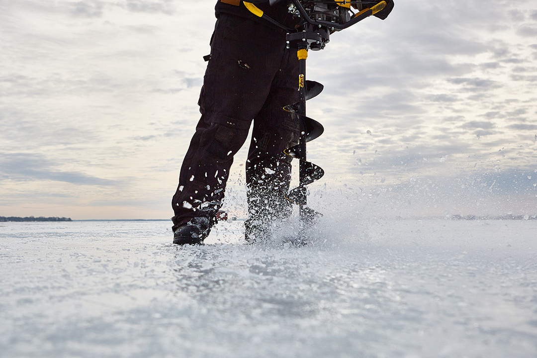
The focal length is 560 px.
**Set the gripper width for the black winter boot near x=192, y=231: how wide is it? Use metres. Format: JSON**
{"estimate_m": 0.11}

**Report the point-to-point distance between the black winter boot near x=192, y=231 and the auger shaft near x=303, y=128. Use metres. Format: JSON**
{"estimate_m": 0.69}

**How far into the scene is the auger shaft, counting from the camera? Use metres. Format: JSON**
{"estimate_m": 2.59}

